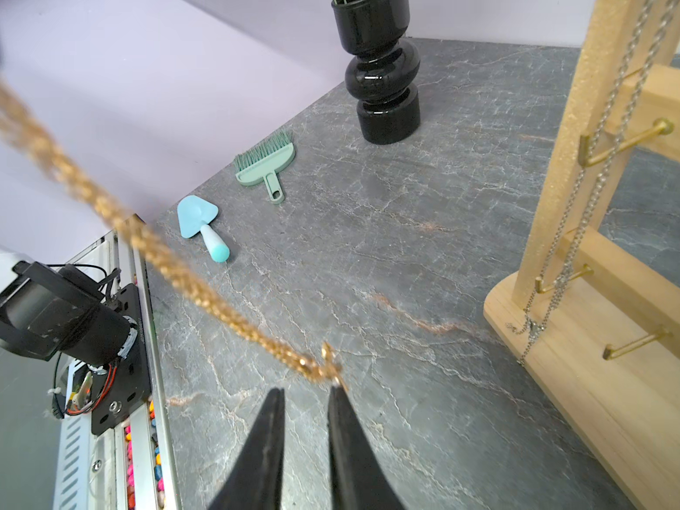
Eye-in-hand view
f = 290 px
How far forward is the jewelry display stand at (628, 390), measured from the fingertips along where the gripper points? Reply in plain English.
Depth-wise, along the approach, the jewelry display stand at (628, 390) lies in front of the fingers by 66 millimetres.

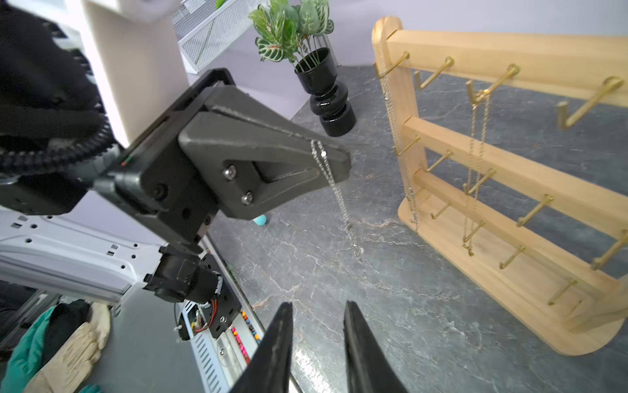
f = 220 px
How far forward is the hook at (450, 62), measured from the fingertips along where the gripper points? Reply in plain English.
Depth-wise, along the approach, the hook at (450, 62) lies in front of the fingers by 114 millimetres.

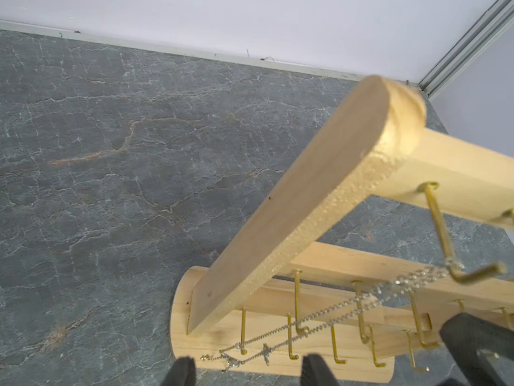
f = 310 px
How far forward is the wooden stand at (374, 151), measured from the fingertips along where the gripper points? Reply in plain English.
Depth-wise, along the approach, the wooden stand at (374, 151) lies in front of the fingers by 20 millimetres.

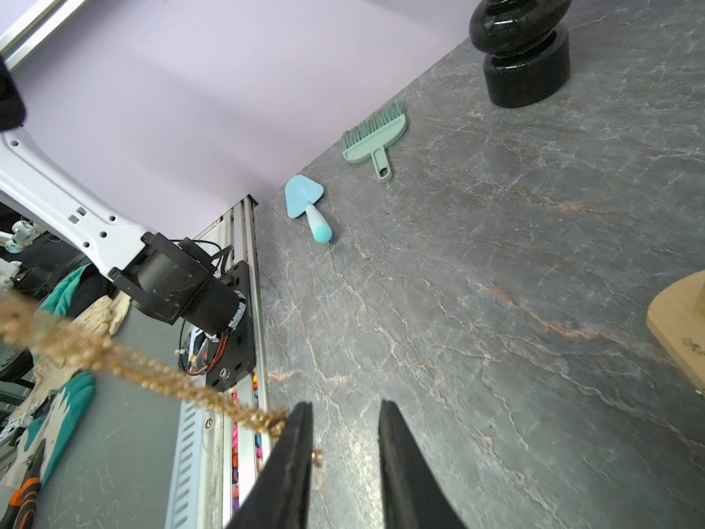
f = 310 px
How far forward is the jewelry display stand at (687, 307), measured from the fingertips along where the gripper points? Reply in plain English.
Depth-wise, along the approach, the jewelry display stand at (687, 307) lies in front of the fingers by 89 millimetres.

